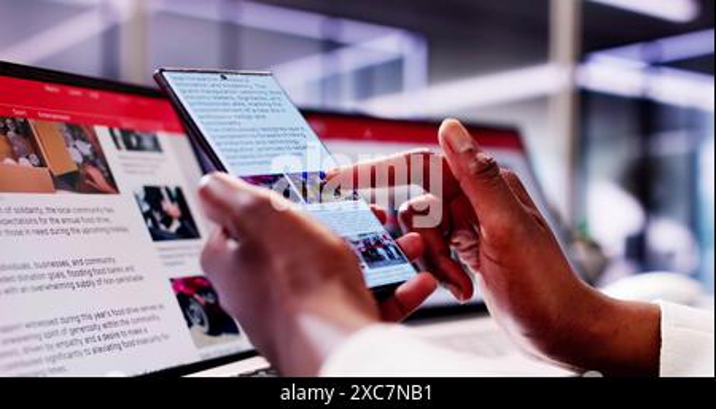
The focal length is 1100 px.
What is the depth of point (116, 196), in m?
0.55
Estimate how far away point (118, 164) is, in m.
0.57
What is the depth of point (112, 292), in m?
0.53
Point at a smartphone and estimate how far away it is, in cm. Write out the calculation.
Pixel: (279, 158)
Opposite edges: (161, 69), (412, 276)
Span in pixels = sqrt((412 - 161)^2 + (276 - 69)^2) = 325 px
Physical span ≈ 15.5 cm
Distance = focal length * physical span / span in pixels = 1100 * 15.5 / 325 = 52.5 cm
